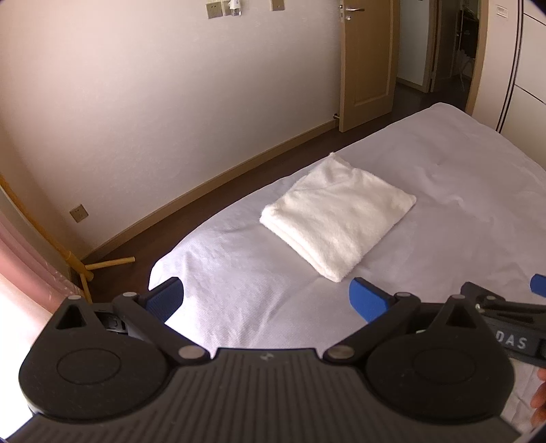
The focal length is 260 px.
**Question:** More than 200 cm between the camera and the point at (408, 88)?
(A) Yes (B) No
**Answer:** A

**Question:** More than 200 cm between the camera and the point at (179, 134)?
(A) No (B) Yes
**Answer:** A

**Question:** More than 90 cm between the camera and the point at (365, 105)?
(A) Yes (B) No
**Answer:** A

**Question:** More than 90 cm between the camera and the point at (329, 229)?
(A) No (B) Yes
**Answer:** A

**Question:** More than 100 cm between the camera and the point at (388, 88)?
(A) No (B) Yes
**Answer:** B

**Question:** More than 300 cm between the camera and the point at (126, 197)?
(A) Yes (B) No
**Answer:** B

